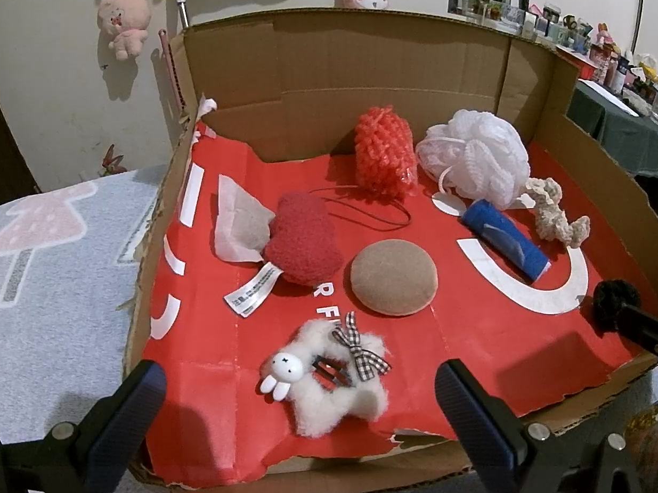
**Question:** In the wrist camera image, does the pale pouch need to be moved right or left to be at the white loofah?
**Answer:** Right

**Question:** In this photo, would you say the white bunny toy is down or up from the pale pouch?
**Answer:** Down

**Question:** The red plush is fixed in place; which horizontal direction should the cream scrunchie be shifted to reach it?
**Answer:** Left

